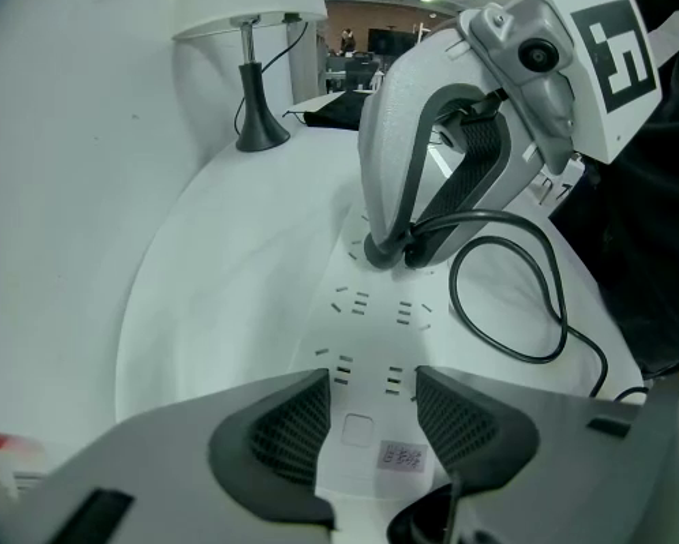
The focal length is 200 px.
Depth estimate for the white power strip @ (379,318), please. In centimetres, please. Format: JSON
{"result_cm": 12.9}

How much distance separates the camera from pixel (370,128) in centimetres? Format: JSON
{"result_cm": 7.7}

Camera-to-pixel (451,281) range in centimetres? Format: JSON
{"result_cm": 14.7}

Can you see whether pixel (483,134) or pixel (277,164) is farther from the camera? Format: JSON
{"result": "pixel (277,164)"}

Estimate the distance between the camera and pixel (483,259). In centimetres, please. Format: JSON
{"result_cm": 18.5}

